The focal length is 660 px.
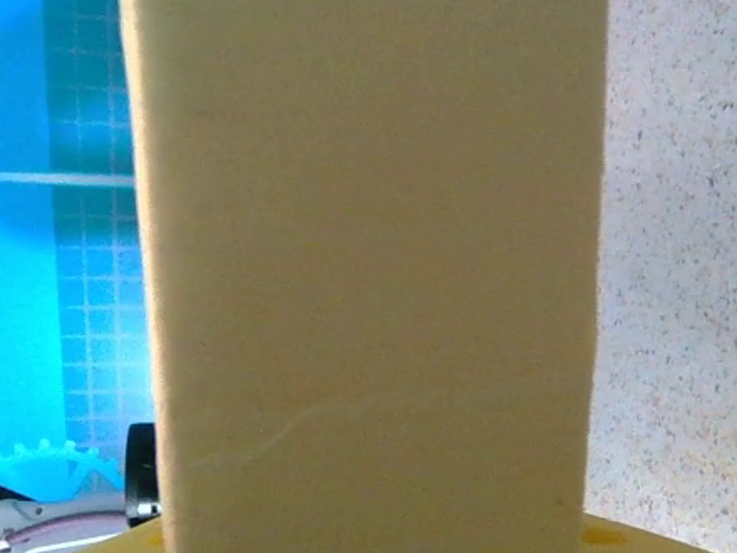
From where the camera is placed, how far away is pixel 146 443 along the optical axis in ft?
1.166

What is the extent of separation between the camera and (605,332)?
39.1cm

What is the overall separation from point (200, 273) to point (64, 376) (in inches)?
32.90

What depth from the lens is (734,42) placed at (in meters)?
0.299

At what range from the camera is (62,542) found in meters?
0.431

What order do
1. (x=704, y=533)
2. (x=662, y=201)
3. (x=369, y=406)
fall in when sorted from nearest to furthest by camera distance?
1. (x=369, y=406)
2. (x=704, y=533)
3. (x=662, y=201)

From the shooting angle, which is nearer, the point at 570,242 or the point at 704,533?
the point at 570,242

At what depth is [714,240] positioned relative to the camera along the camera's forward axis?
308 mm

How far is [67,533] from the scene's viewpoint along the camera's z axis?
432mm

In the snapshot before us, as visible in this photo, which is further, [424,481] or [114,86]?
[114,86]

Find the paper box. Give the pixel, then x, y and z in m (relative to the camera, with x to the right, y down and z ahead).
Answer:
(365, 304), at (0.000, 0.002, 0.057)

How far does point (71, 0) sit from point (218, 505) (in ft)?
2.570

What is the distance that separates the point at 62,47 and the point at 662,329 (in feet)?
2.207

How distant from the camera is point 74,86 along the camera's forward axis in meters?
0.728

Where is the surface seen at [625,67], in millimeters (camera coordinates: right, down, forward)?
(149, -120, 378)

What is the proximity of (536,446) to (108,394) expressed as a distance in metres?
0.843

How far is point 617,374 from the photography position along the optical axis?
378 mm

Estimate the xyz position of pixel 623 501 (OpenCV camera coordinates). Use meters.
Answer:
(0.146, 0.129, 0.368)
